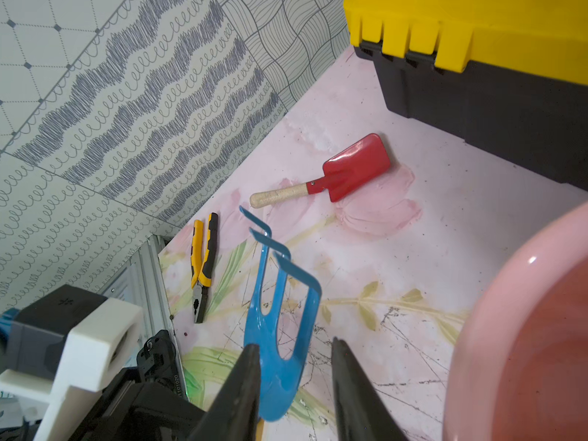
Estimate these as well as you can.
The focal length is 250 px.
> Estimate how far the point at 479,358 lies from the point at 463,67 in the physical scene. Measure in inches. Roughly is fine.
Estimated: 8 inches.
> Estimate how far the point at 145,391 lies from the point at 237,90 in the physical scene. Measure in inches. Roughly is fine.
Estimated: 17 inches.
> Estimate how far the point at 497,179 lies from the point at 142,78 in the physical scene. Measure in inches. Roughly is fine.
Estimated: 19 inches.
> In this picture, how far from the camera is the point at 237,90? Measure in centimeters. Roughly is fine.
About 45 centimeters from the camera.
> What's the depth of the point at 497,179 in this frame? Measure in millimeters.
Maybe 266 millimeters.
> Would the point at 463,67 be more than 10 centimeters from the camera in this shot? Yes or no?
yes
